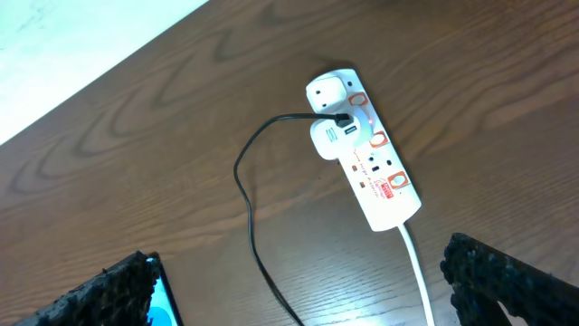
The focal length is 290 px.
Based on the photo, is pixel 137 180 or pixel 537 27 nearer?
pixel 537 27

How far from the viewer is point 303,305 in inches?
15.82

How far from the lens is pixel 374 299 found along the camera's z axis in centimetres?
37.3

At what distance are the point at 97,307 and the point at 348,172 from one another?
1.047 ft

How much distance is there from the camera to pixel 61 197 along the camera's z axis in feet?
1.823

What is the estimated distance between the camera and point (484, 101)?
34.2cm

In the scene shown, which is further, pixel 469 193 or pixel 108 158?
pixel 108 158

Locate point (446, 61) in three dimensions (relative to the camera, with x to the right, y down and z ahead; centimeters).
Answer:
(19.5, -12.2, 35.5)

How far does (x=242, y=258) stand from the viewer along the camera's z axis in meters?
0.433

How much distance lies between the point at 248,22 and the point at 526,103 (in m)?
0.377

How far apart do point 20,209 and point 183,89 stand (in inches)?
17.63

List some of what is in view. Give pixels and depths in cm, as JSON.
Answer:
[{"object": "socket", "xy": [375, 167], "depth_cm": 35.0}]

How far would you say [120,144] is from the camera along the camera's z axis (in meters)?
0.513

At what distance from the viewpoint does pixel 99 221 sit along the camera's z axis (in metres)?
0.524

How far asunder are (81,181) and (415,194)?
0.566 meters

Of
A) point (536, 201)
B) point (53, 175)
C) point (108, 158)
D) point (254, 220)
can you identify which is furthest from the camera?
point (53, 175)

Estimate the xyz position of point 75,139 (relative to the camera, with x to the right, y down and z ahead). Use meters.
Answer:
(-0.398, -0.041, 0.548)

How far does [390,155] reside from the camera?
35.1 cm
